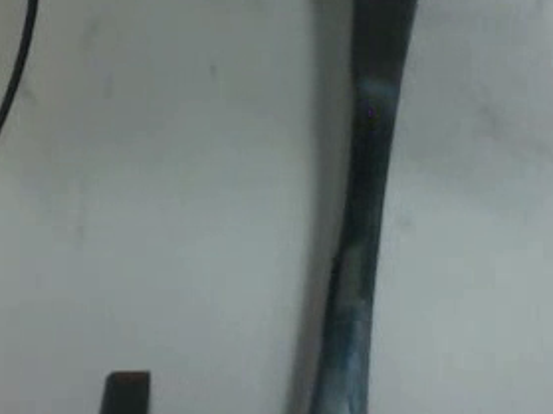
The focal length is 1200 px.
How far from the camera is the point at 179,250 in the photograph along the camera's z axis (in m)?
0.286

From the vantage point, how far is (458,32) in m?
0.289

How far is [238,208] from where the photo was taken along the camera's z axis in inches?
11.29

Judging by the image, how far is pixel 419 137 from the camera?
0.948 ft

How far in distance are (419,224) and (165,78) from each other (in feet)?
0.231

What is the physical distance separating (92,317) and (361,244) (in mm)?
66

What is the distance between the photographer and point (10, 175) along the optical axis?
11.15 inches

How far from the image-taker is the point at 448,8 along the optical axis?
11.39 inches

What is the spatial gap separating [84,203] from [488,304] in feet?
0.327

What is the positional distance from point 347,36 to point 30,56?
76mm

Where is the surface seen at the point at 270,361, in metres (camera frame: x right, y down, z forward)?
(-0.001, 0.037, 0.287)

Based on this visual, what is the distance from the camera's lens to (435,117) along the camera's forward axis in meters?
0.289

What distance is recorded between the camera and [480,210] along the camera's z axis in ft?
0.952

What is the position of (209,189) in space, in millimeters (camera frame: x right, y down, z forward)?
(-16, -4, 286)

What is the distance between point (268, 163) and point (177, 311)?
0.137 feet

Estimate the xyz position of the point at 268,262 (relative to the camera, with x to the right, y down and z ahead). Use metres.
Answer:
(-0.002, 0.013, 0.287)

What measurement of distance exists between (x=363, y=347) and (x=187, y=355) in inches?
1.65

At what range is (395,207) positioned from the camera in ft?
0.948
